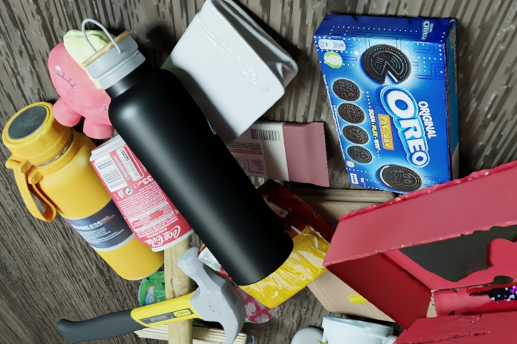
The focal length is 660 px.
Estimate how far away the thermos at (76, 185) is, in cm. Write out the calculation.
Edge pixels: (24, 106), (131, 280)
Actual span across the view ~ 22.1 cm
Apparent span = sqrt((131 - 24)**2 + (280 - 106)**2) = 204 px
Distance from the camera = focal length * actual span / apparent span = 660 * 22.1 / 204 = 71.5 cm
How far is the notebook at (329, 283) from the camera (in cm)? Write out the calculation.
Edge pixels: (330, 188), (330, 312)
Actual span across the view ~ 12.4 cm
Apparent span = 312 - 188 = 124 px
Distance from the camera = focal length * actual span / apparent span = 660 * 12.4 / 124 = 66.0 cm
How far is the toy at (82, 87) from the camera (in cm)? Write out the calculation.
Edge pixels: (88, 29), (93, 139)
Actual span across the view ~ 9.3 cm
Apparent span = sqrt((93 - 88)**2 + (139 - 29)**2) = 110 px
Distance from the camera = focal length * actual span / apparent span = 660 * 9.3 / 110 = 55.8 cm
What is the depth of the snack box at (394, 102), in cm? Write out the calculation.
Edge pixels: (385, 16), (385, 190)
Actual span across the view ~ 11.9 cm
Apparent span = 190 - 16 = 174 px
Distance from the camera = focal length * actual span / apparent span = 660 * 11.9 / 174 = 45.1 cm
